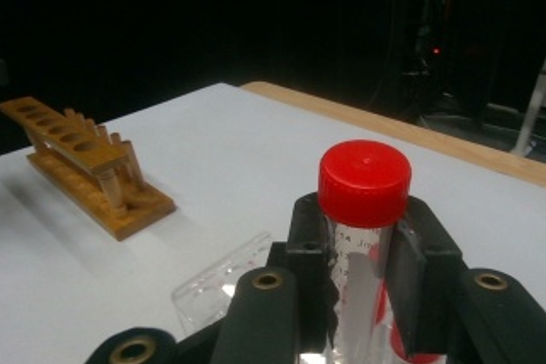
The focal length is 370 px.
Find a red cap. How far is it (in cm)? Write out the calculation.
Pixel: (364, 169)
Opposite edges: (320, 179), (408, 188)
Size in the image = √((408 - 320)² + (188 - 179)²) = 88 px
Real size ≈ 1.7 cm
Depth = focal length × real size / size in the image = 370 × 1.7 / 88 = 7.1 cm
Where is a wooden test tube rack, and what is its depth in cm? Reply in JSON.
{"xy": [84, 159], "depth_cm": 32.8}
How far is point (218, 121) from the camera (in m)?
0.595
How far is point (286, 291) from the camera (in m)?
0.065
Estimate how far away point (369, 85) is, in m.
1.659
